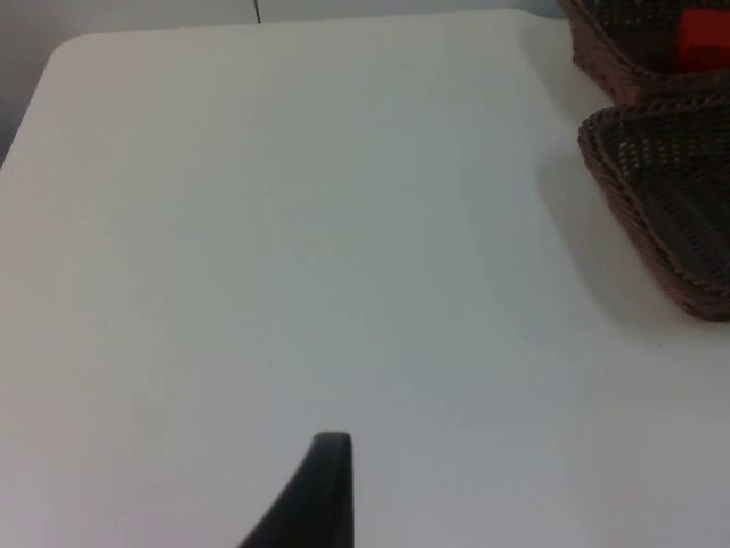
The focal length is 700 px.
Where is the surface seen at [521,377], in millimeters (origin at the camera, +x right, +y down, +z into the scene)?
(99, 59, 457)

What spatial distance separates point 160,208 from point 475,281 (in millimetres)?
263

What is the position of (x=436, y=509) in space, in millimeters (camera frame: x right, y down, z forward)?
(38, 128, 404)

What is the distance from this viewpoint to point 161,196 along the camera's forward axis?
0.582 m

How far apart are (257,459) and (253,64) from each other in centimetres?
42.9

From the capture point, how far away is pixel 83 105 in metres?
0.668

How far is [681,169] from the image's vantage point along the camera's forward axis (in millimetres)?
552

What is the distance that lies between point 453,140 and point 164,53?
32.1 cm

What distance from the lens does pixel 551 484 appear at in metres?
0.411

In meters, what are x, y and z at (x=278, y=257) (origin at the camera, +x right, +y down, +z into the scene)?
(-0.069, -0.023, 0.534)

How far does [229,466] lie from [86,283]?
0.195 meters

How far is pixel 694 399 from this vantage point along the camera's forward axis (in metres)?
0.442

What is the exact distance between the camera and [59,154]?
0.622 m

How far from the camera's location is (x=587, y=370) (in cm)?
45.9

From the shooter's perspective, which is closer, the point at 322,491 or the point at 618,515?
the point at 322,491

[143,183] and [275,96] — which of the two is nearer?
[143,183]

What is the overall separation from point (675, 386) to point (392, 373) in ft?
0.590

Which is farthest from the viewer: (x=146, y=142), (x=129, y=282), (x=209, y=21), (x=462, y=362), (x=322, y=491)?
(x=209, y=21)

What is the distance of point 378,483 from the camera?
0.415 m

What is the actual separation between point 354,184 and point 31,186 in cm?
27.3

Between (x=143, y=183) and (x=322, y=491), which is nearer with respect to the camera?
(x=322, y=491)

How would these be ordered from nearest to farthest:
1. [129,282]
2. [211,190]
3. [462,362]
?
[462,362], [129,282], [211,190]

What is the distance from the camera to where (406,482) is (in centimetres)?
41.5
